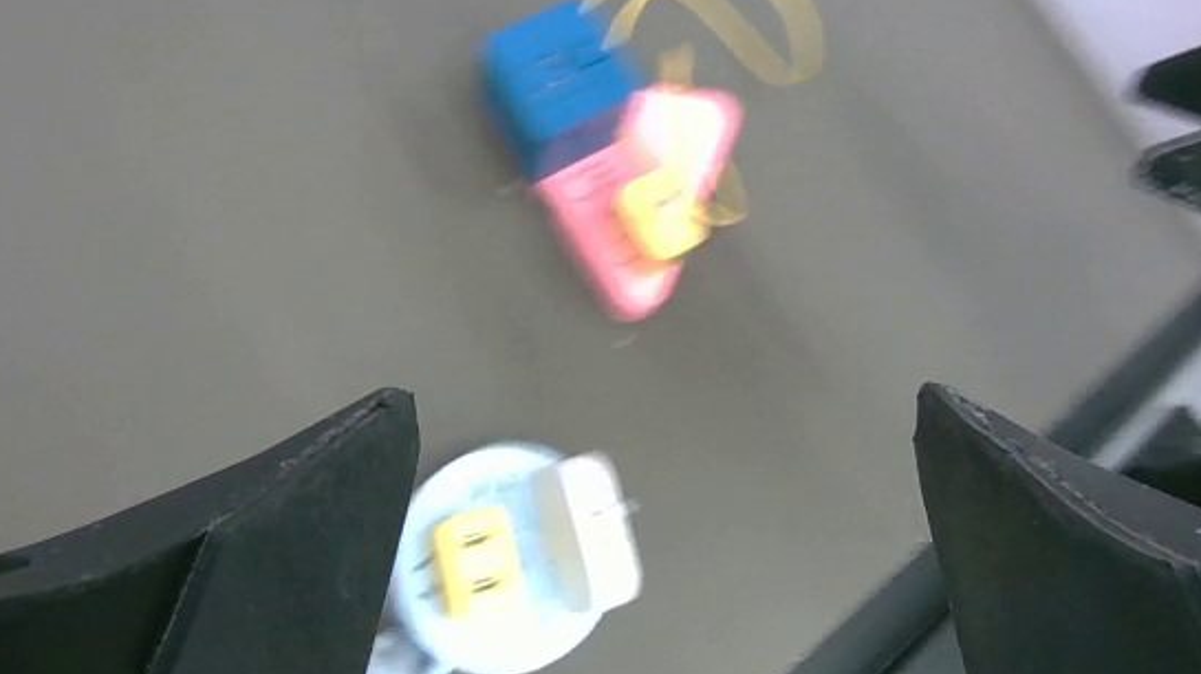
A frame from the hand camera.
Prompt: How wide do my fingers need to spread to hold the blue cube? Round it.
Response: 7 centimetres

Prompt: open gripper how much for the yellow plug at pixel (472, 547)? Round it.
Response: 3 centimetres

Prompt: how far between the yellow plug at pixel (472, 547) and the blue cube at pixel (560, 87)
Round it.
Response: 21 centimetres

